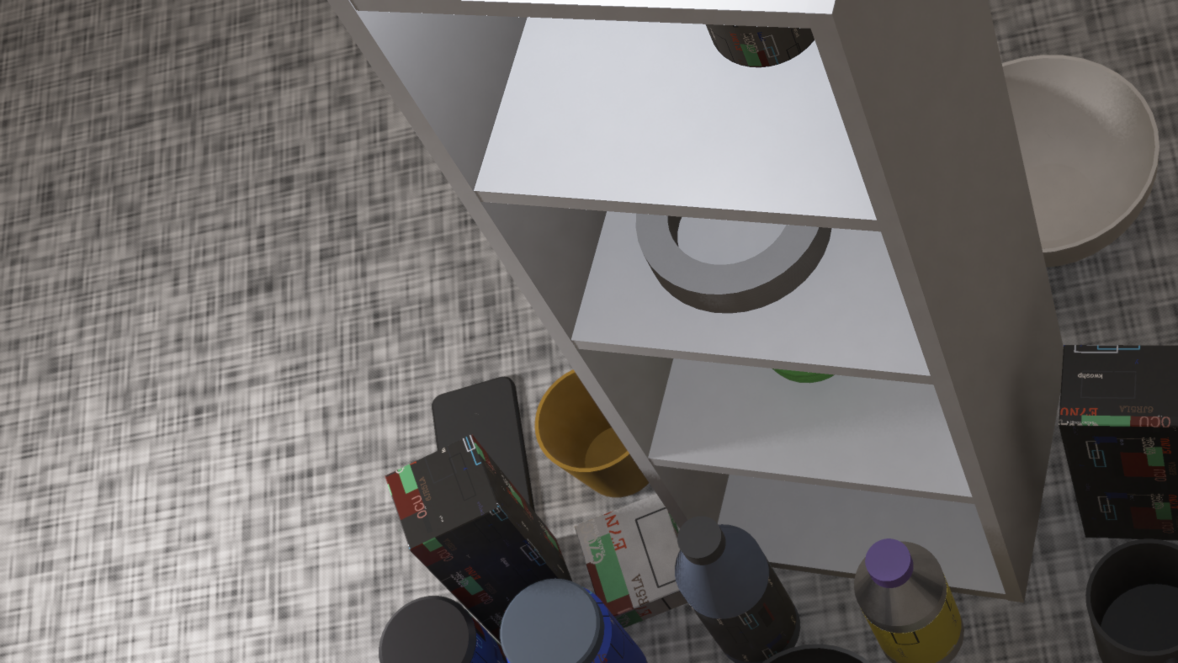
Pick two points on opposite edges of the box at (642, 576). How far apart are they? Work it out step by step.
True size ≈ 8.7 cm
Edges: (616, 509), (657, 614)
Apparent size = √((657 - 616)² + (614 - 509)²) = 113 px
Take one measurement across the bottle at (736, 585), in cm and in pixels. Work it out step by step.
True size ≈ 6.1 cm
Edges: (694, 611), (770, 565)
Apparent size = √((770 - 694)² + (611 - 565)²) = 89 px
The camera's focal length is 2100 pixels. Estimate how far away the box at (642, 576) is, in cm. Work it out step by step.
Depth = focal length · true size / apparent size = 2100 · 8.7 / 113 = 161.7 cm
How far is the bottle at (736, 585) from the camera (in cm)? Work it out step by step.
Depth = focal length · true size / apparent size = 2100 · 6.1 / 89 = 143.9 cm
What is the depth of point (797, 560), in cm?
154.1
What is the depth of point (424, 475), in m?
1.452
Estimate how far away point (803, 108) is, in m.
1.083
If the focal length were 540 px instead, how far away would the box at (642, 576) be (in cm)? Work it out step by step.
Depth = focal length · true size / apparent size = 540 · 8.7 / 113 = 41.6 cm
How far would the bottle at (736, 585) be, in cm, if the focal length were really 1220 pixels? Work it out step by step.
Depth = focal length · true size / apparent size = 1220 · 6.1 / 89 = 83.6 cm
